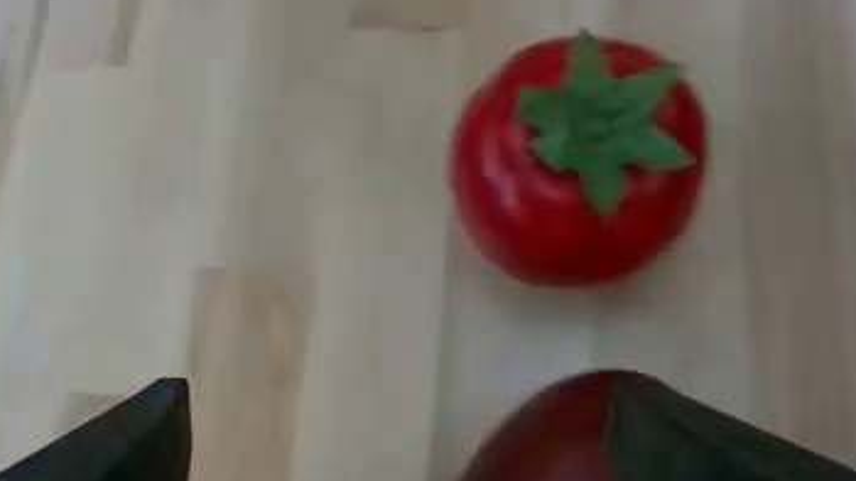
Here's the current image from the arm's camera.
How far does the TCP still need to travel forward to reach the level of the tomato at [577, 163]? 95 millimeters.
Checking alignment with the tomato at [577, 163]: does the arm go left or right? Right.
Measure how far the tomato at [577, 163] sits above or below the gripper's centerline in the wrist view. Up by 14 millimeters.
